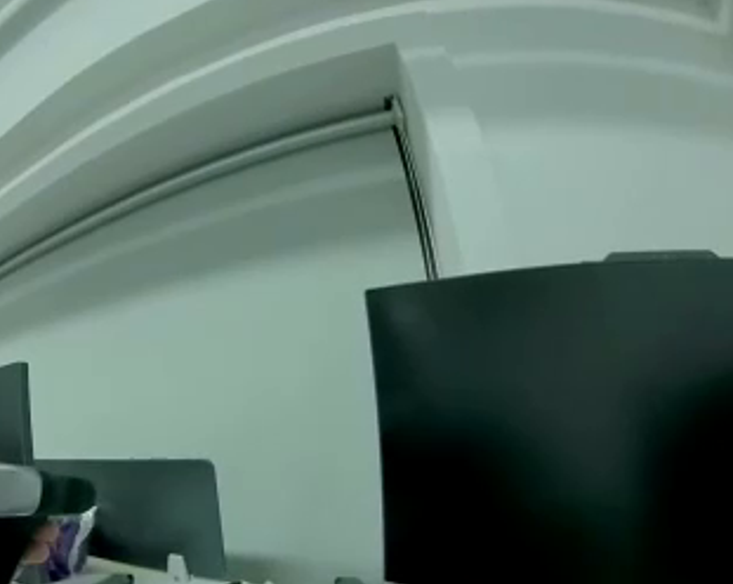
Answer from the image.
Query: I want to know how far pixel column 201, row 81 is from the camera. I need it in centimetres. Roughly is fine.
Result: 82
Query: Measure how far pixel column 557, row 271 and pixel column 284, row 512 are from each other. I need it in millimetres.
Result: 777
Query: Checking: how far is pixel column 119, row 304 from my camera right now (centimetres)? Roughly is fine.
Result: 93
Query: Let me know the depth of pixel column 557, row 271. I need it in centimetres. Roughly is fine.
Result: 31
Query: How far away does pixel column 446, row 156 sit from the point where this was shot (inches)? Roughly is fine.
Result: 28
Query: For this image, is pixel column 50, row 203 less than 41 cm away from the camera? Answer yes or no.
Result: no
